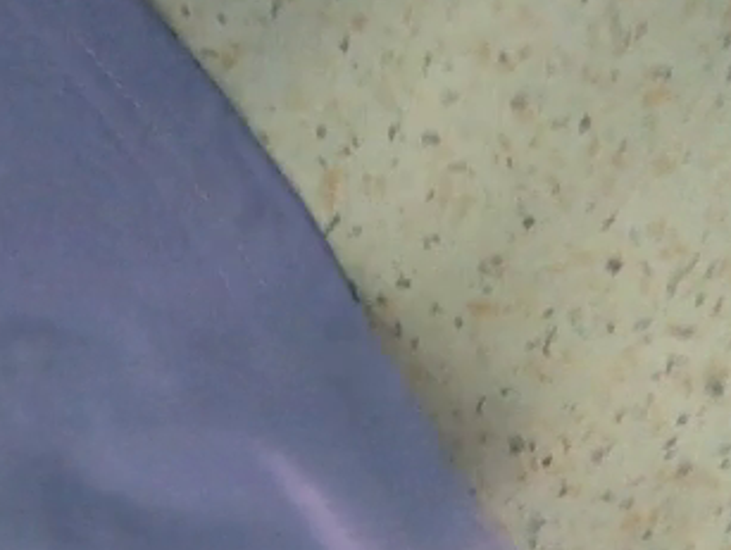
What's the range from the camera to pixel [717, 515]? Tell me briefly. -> In camera coordinates, pixel [717, 515] has a depth of 6.9 inches.
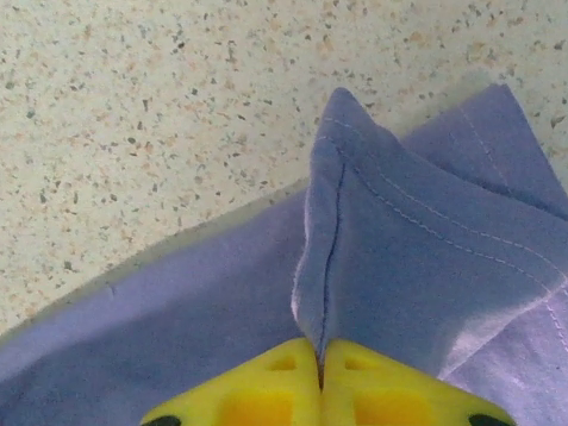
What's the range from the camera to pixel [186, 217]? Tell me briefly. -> In camera coordinates, pixel [186, 217] has a depth of 7.3 inches.
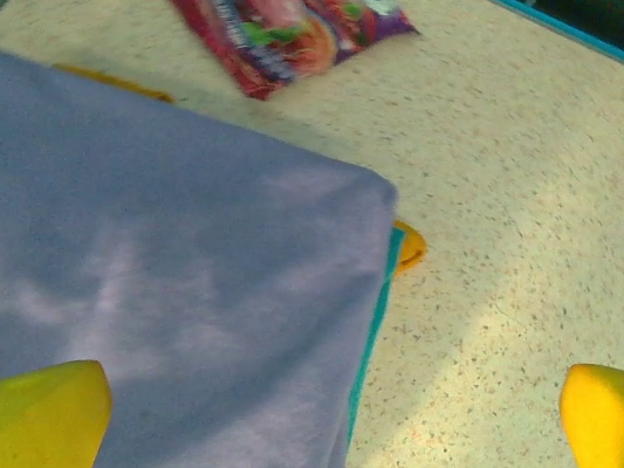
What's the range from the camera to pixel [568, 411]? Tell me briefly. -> In camera coordinates, pixel [568, 411] has a depth of 3.6 inches.
